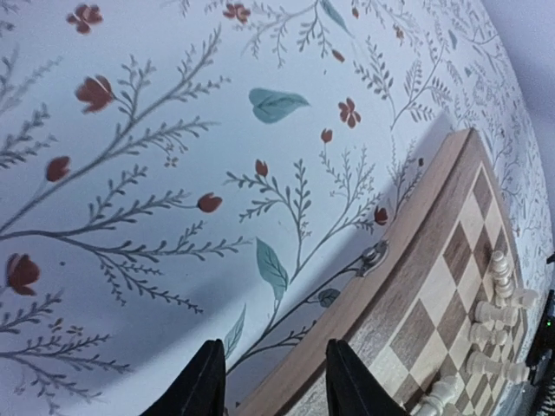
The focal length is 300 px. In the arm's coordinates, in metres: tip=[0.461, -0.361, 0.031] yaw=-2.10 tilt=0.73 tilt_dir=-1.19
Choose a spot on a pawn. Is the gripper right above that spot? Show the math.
Pawn: at (480, 334)
Spot straight below the gripper: (245, 331)
Offset right in the image ≈ 0.164 m
Offset up in the image ≈ -0.035 m
Image right, in the arm's axes = (cos(yaw), sin(yaw)) = (cos(-2.10), sin(-2.10)) = (-0.505, -0.863)
Image up, in the arm's axes = (-sin(yaw), cos(yaw)) = (0.863, -0.505)
Move = offset right * image right + offset up * image up = 0.164 * (-0.505, -0.863) + (-0.035) * (0.863, -0.505) = (-0.113, -0.124) m
New position = tip + move = (0.461, -0.361) + (-0.113, -0.124) = (0.348, -0.485) m
Distance to move = sqrt((-0.113)^2 + (-0.124)^2) = 0.168 m
Lined up (within 0.02 m)? 0.168 >= 0.02, so no
